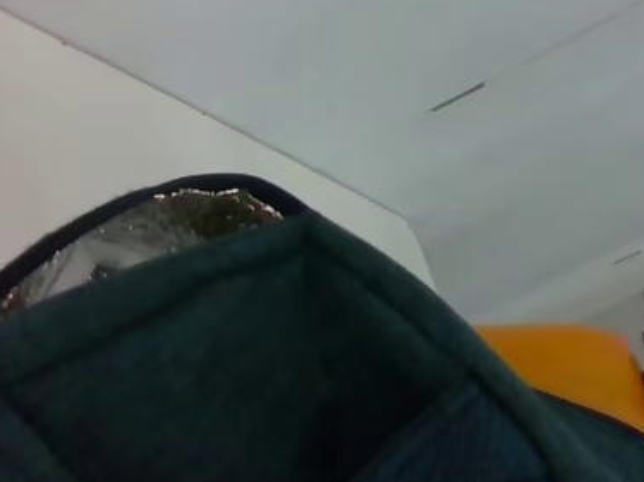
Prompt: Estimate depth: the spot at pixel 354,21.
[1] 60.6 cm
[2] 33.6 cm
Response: 1

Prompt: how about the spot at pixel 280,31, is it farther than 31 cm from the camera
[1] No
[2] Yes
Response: 2

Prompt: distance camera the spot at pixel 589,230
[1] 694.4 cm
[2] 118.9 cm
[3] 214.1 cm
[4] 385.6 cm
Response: 2

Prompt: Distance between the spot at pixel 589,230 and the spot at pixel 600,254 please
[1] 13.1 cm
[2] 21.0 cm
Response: 1

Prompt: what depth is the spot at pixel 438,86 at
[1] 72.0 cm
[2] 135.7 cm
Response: 1

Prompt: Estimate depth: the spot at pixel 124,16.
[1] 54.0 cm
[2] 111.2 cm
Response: 1

